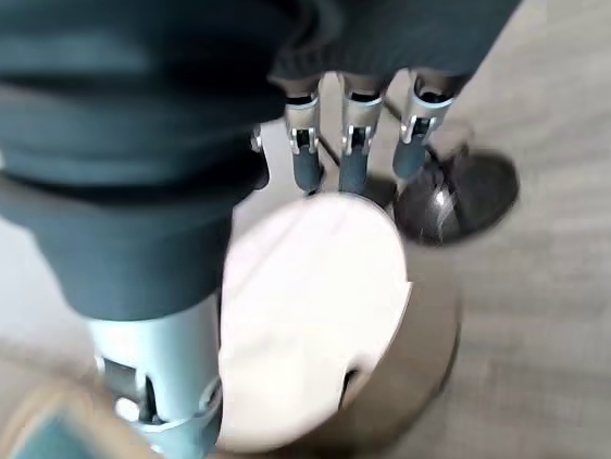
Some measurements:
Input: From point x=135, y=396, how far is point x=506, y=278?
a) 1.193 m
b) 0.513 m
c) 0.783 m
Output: c) 0.783 m
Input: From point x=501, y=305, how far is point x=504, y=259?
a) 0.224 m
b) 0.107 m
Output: b) 0.107 m
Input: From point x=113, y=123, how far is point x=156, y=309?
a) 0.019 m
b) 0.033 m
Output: b) 0.033 m
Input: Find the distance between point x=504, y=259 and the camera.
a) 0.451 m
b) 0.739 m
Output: b) 0.739 m
